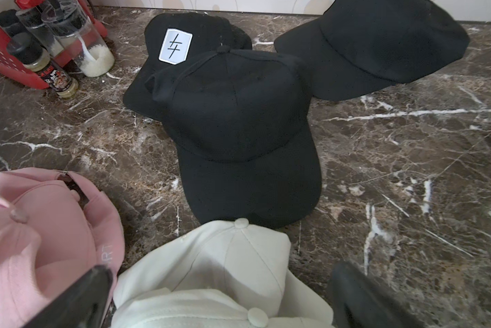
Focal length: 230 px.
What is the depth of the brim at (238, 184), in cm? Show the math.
Actual span: about 16.9 cm
Edge pixels: (185, 193), (320, 171)
Span in pixels = sqrt((320 - 185)^2 + (193 - 171)^2) = 137 px
Depth = focal length * actual span / span in pixels = 230 * 16.9 / 137 = 28.4 cm
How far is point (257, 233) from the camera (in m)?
0.215
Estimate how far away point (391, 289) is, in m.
0.218
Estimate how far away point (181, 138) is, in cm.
28.0
